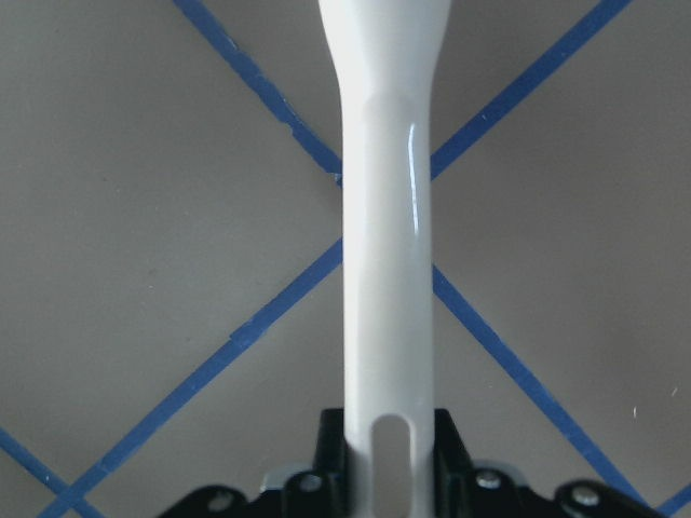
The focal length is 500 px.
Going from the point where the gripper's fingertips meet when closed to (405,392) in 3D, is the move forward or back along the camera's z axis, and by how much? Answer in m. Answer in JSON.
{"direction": "back", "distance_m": 0.031}

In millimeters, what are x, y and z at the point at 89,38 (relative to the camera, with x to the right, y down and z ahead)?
(-124, -103, 234)

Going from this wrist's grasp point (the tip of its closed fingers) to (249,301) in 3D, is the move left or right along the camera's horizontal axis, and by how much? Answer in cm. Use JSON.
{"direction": "left", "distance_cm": 6.5}

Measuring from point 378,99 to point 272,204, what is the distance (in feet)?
0.434

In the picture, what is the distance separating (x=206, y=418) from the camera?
0.277 metres

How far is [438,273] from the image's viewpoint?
0.863 feet

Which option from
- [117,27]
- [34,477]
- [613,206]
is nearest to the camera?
[117,27]

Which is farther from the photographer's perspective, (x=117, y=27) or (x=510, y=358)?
(x=510, y=358)

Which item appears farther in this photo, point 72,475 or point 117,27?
point 72,475

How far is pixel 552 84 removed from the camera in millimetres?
245

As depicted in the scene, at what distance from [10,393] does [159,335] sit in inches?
3.56

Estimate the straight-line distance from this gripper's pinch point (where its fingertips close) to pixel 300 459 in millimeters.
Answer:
142

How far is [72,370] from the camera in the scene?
0.885ft

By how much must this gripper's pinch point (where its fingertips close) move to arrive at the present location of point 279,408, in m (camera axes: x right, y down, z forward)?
(-0.051, 0.025, 0.117)

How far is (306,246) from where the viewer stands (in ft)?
0.848

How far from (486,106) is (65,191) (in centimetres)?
21.4

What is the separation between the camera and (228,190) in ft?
0.824

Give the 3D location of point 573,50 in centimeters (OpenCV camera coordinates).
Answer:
(10.8, -10.0, 24.2)

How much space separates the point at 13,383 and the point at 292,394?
0.152 m

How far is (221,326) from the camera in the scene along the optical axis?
26.7 centimetres

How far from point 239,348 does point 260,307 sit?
0.086 ft

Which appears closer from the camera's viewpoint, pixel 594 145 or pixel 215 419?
pixel 594 145

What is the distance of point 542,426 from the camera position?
0.926 ft

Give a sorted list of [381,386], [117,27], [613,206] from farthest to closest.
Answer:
[613,206], [117,27], [381,386]

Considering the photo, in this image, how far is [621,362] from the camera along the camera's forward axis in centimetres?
27.5

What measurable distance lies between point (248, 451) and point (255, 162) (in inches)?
6.35

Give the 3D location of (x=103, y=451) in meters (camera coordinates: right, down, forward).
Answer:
(-0.140, 0.111, 0.280)
